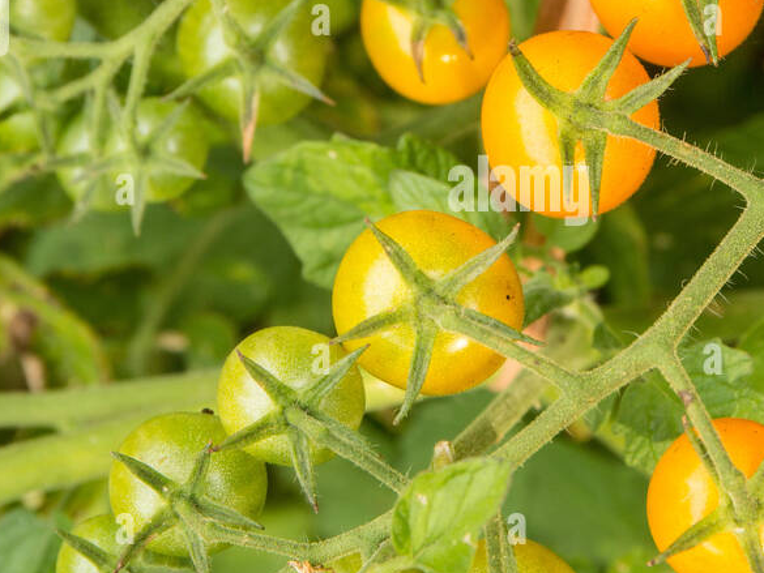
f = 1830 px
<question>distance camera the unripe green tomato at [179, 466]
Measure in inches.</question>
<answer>9.6 inches from the camera.</answer>
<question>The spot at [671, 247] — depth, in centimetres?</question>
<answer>34.5 centimetres.</answer>
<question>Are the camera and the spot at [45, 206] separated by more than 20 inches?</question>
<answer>No.</answer>
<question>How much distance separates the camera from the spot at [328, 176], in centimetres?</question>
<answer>The camera is 27.6 centimetres from the spot at [328, 176].</answer>
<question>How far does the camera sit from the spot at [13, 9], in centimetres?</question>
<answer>Estimated at 28.8 centimetres.</answer>
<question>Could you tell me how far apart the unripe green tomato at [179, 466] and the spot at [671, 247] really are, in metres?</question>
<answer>It comes to 0.129 metres.</answer>
